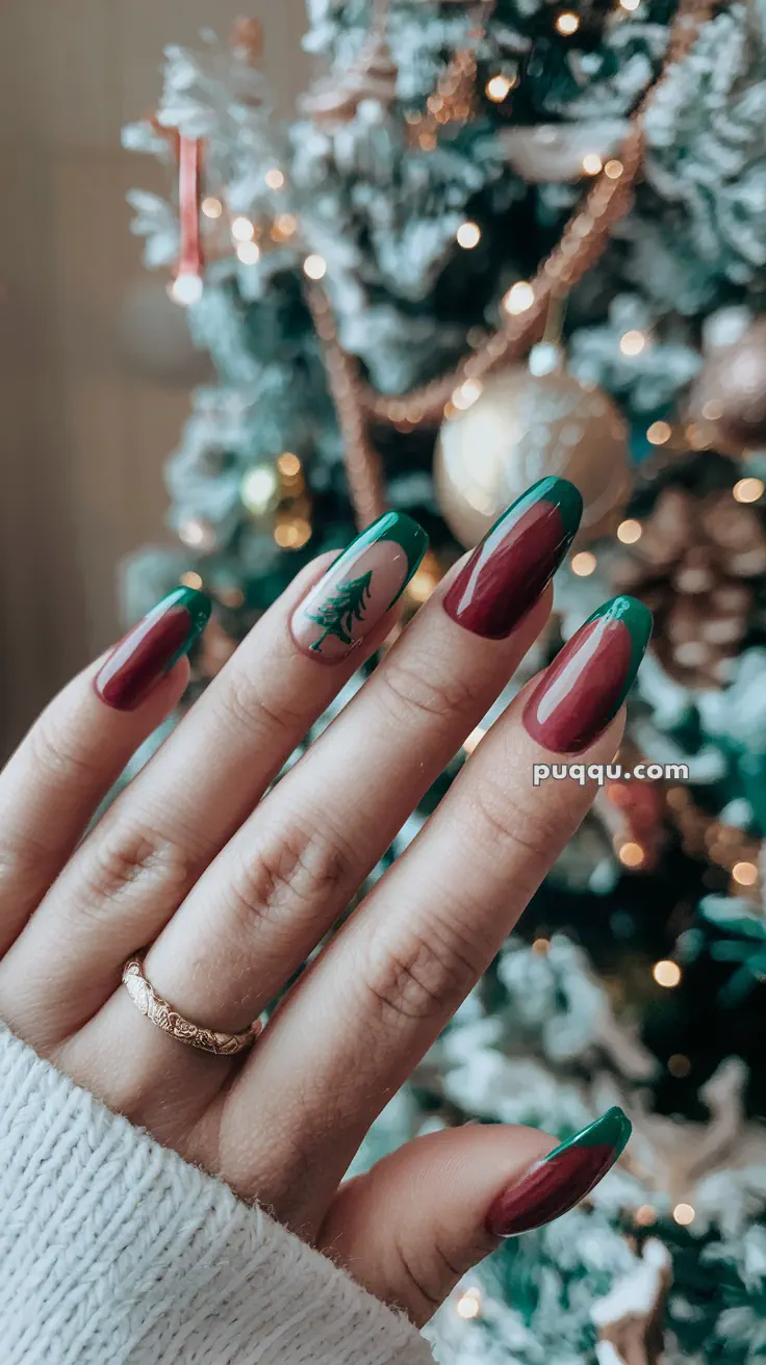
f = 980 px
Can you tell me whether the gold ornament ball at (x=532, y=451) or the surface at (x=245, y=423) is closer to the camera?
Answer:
the gold ornament ball at (x=532, y=451)
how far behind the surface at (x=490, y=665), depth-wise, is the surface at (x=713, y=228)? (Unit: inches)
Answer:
by 4.5 in
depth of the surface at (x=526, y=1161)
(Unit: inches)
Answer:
About 12.2 in.
